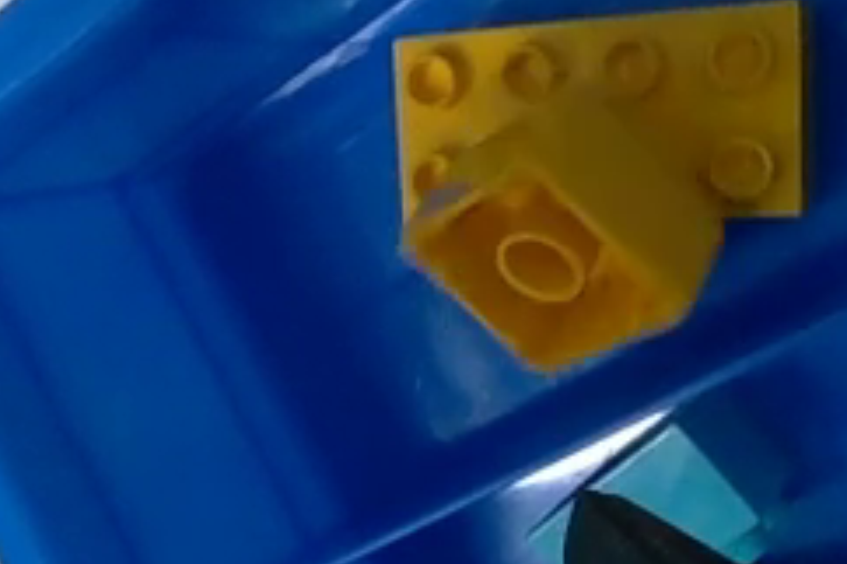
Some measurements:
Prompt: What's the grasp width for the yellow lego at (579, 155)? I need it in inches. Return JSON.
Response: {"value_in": 2.3}

